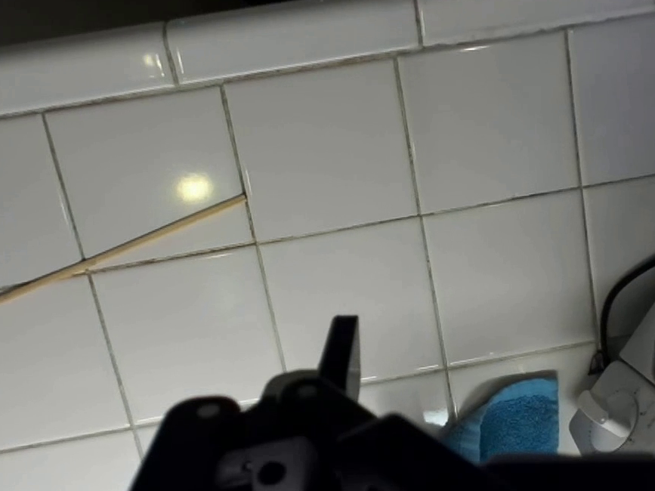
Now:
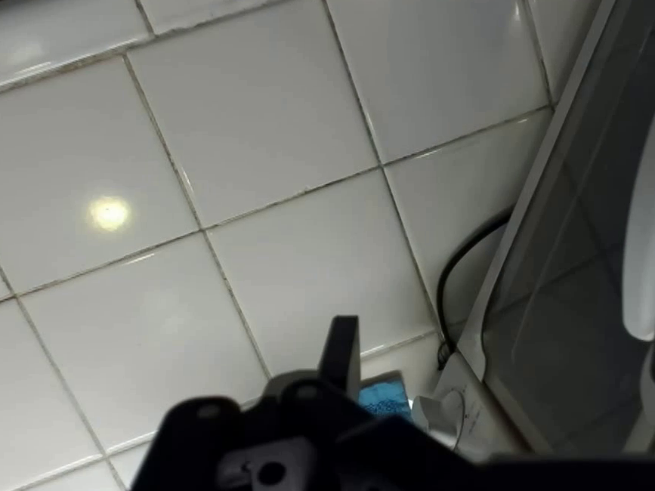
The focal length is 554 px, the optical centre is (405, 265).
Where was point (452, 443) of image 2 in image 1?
[624, 435]
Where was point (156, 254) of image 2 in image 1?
[377, 229]
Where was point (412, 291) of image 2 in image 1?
[582, 302]
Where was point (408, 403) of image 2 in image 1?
[558, 401]
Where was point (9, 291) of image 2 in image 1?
[252, 238]
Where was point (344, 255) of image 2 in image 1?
[532, 259]
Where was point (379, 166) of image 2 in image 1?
[579, 187]
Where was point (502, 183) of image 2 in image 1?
out of view
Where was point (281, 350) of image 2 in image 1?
[459, 333]
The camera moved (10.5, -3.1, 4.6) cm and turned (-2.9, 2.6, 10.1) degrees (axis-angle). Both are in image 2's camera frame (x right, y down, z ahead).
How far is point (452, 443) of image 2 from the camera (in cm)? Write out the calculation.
In image 1: (624, 435)
Lens distortion: small
Without the rotation = (624, 435) rotated by (2.9, -2.6, -10.1) degrees = (616, 365)
Parallax in x = 616 − 452 = 164 px
Pixels from centre = 616 − 405 = 211 px
Depth = (focal length × move right − pixels from centre × move ahead) / parallax = (554 × 10.5 − 211 × 4.6) / 164 = (5817 − 970.6) / 164 = 4846.4 / 164 = 29.6 cm
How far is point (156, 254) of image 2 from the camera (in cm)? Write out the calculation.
In image 1: (377, 229)
Lens distortion: small
Without the rotation = (377, 229) rotated by (2.9, -2.6, -10.1) degrees = (343, 208)
Parallax in x = 343 − 156 = 187 px
Pixels from centre = 343 − 405 = -62 px
Depth = (focal length × move right − pixels from centre × move ahead) / parallax = (554 × 10.5 − (-62) × 4.6) / 187 = (5817 − (-285.2)) / 187 = 6102.2 / 187 = 32.6 cm
